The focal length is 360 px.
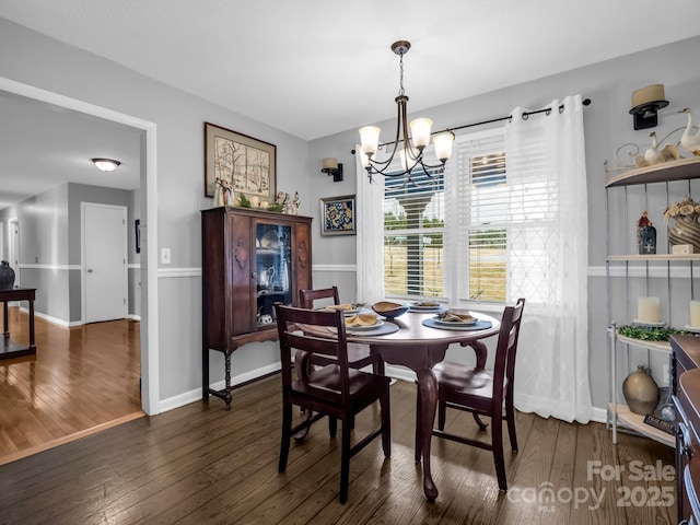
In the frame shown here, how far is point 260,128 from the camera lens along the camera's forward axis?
11.3ft

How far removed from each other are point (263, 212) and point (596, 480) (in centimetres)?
274

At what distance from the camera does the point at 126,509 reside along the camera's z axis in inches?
63.2

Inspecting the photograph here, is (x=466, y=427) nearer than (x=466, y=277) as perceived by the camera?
Yes

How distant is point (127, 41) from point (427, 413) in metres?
2.73

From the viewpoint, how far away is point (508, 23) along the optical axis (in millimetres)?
2035

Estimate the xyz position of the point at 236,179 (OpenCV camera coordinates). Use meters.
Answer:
(-1.02, -0.74, 3.20)

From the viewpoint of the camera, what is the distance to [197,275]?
9.48 feet

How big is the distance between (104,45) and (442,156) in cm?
218

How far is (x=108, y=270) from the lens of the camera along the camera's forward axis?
6352 millimetres

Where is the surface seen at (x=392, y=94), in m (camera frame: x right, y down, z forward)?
(0.34, -1.37, 2.91)

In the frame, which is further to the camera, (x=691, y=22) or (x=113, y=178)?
(x=113, y=178)

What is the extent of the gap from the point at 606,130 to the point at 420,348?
2.03 meters

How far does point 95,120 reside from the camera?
2.37 m

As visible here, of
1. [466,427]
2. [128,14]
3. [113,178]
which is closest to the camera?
[128,14]

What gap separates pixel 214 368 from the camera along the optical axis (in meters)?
3.01

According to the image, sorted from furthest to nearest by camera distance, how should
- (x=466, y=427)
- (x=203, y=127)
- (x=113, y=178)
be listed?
(x=113, y=178) > (x=203, y=127) > (x=466, y=427)

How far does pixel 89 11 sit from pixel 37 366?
353 cm

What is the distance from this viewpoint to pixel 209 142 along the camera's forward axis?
2965mm

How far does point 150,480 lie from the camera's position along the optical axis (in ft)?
5.95

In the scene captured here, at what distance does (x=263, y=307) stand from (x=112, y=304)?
4.89 m

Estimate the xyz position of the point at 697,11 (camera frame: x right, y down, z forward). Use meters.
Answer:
(1.90, -1.37, 1.94)

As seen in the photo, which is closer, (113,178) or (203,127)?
(203,127)
